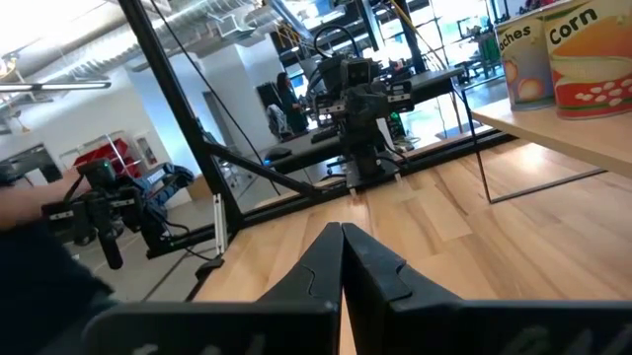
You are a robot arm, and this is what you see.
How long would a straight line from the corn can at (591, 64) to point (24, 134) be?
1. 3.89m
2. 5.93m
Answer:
2
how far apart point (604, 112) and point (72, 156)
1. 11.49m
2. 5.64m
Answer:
2
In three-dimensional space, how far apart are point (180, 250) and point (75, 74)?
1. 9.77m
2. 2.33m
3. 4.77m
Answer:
3
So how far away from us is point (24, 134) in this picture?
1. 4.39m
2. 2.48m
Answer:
1
